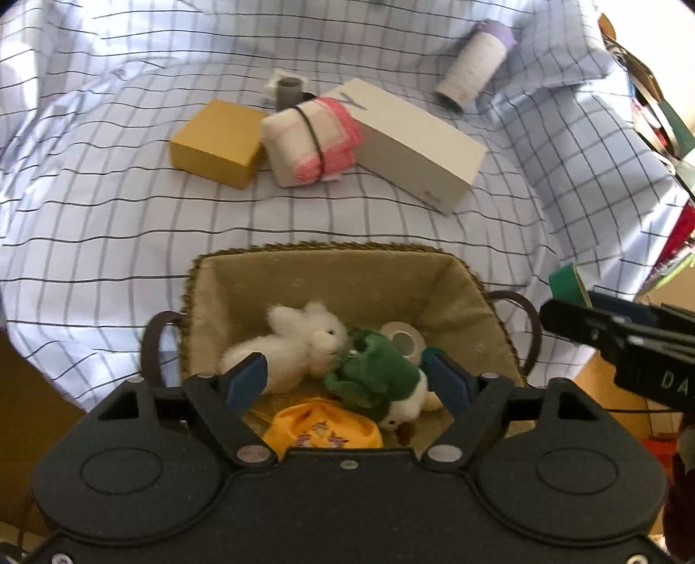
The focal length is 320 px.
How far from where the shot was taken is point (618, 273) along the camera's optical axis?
30.4 cm

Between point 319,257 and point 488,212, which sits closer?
point 319,257

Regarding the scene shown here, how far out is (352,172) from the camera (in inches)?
12.62

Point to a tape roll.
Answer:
[404,341]

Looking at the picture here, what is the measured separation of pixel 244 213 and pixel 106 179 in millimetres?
161

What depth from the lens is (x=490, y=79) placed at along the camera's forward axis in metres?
0.45

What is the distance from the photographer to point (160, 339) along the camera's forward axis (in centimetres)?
14.1

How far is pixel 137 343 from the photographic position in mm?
222

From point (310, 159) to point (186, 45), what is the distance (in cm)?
34.2

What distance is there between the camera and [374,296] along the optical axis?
282mm

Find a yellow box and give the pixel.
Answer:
(215, 143)

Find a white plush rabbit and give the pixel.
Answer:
[300,343]

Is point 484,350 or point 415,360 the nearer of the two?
point 484,350

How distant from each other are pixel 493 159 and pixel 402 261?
0.25 m

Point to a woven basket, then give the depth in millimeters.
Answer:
(330, 269), 253 millimeters

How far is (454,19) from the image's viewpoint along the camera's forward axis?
14.72 inches

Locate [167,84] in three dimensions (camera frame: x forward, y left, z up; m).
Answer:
(0.326, 0.250, 0.272)

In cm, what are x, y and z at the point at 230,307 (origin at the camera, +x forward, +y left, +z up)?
(23.3, 9.2, -1.8)

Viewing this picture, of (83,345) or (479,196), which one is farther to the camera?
(479,196)

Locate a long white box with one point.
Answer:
(413, 145)

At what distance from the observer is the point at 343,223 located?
0.927 ft

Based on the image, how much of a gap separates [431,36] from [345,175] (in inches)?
13.24

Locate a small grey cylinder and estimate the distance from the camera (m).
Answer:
(289, 91), 0.276 m
